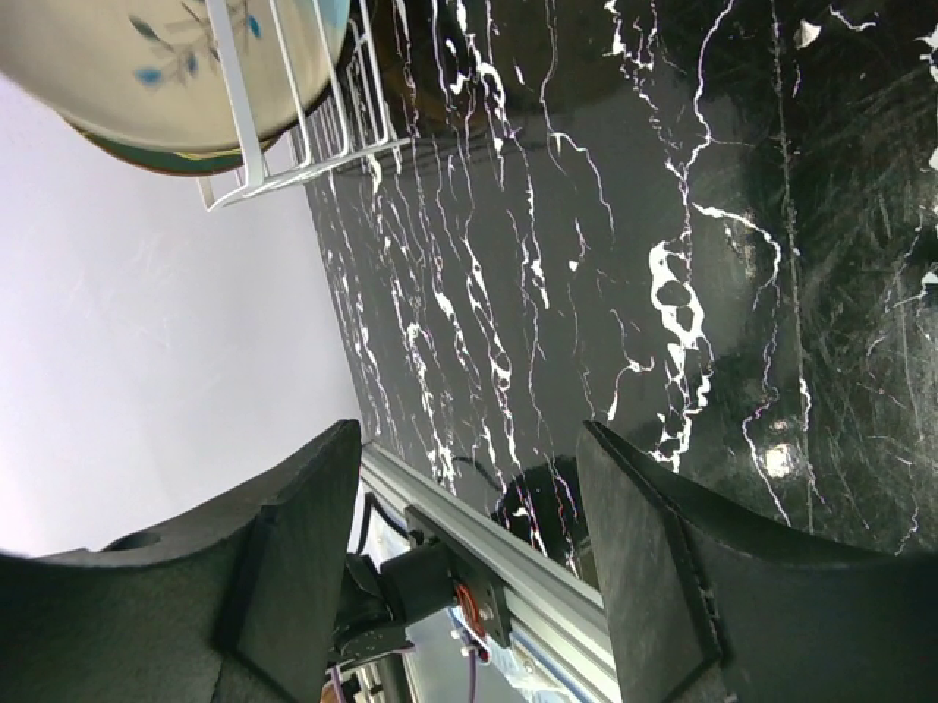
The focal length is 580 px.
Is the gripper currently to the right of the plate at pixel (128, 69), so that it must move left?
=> Yes.
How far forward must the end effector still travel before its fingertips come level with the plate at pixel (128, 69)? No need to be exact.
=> That'd be 10 in.
